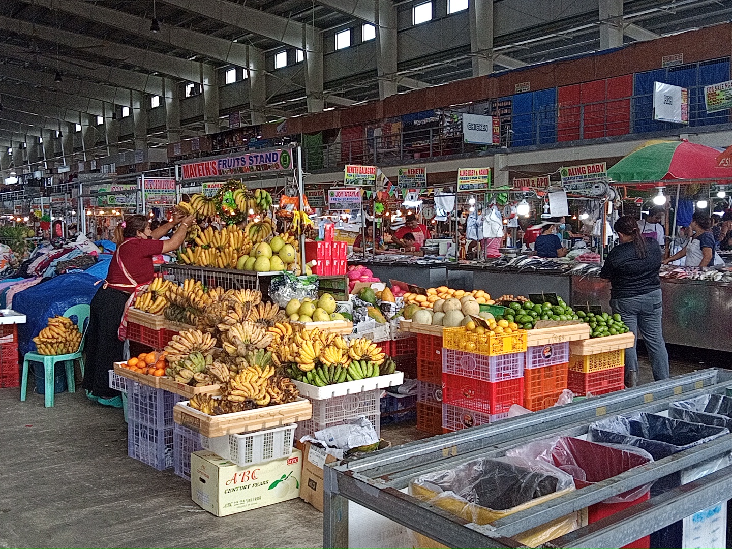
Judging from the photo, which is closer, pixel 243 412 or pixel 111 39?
pixel 243 412

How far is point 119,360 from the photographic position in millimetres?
6031

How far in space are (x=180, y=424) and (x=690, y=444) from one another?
9.34 ft

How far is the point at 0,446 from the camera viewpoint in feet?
16.2

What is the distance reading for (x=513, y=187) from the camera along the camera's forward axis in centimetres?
1273

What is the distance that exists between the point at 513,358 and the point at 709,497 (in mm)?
2774

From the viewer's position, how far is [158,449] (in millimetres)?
4506

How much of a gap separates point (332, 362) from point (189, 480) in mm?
1269

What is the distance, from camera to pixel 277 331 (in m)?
4.76

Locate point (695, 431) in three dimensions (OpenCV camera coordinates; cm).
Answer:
(131, 63, 273)

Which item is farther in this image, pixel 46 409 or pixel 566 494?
pixel 46 409

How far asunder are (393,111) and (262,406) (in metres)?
17.0

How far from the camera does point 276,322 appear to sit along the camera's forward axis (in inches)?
198

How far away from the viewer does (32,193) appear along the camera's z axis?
57.6 feet

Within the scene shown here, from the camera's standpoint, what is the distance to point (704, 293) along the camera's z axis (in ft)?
25.6

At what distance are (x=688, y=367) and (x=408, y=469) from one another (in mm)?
6867

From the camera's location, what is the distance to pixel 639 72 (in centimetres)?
1511

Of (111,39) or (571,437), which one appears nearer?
(571,437)

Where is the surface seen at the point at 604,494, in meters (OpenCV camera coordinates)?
(0.68, 0.63, 1.93)

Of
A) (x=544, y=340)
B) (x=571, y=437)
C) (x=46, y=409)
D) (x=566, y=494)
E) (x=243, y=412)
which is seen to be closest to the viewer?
(x=566, y=494)

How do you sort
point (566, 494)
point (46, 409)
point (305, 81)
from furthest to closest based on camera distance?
point (305, 81), point (46, 409), point (566, 494)

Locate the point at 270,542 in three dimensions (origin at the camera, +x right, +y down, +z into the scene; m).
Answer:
(-0.51, 1.42, 3.49)

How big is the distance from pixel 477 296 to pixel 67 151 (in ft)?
116
